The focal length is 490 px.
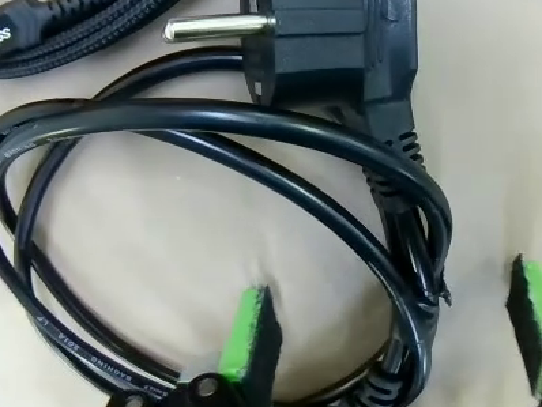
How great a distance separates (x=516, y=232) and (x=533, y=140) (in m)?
0.030

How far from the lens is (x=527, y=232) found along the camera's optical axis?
0.446 ft

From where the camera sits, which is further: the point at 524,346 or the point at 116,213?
the point at 116,213

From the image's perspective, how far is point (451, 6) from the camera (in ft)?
0.364

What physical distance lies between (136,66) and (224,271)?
71 millimetres

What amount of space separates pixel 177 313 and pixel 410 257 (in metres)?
0.091

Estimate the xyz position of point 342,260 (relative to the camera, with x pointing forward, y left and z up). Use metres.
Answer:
(0.152, -0.022, -0.018)

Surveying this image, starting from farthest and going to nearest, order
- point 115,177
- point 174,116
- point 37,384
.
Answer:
point 37,384, point 115,177, point 174,116

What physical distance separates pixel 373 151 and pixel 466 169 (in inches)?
1.75

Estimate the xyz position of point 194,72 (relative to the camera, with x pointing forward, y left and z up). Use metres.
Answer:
(0.132, 0.022, 0.036)

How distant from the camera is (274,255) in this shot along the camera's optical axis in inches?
6.13

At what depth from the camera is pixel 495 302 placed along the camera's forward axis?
0.493 ft

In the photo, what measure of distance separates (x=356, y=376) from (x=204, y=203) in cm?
8.5

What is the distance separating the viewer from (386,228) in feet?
0.415

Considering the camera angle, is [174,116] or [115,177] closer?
[174,116]

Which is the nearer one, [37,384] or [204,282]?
[204,282]

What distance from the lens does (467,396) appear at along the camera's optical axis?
173 mm

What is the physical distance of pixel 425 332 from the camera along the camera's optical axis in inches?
5.24

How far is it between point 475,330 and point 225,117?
4.57 inches

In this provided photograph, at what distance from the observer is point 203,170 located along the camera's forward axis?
14.6 centimetres

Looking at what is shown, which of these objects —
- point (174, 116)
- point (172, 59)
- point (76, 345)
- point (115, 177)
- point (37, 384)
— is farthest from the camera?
point (37, 384)

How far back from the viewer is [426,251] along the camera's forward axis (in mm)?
124

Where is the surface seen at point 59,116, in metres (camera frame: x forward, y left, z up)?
(0.111, 0.051, 0.020)
